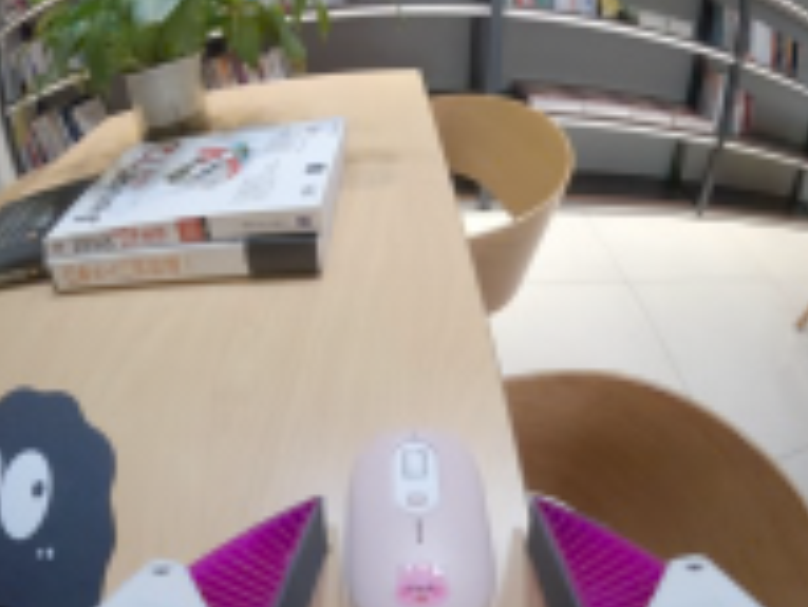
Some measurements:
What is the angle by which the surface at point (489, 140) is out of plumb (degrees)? Approximately 19 degrees.
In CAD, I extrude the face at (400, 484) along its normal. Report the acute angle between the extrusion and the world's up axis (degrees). Approximately 12 degrees.
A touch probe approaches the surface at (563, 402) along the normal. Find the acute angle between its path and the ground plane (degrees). Approximately 19 degrees.
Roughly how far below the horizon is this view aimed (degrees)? Approximately 41 degrees.
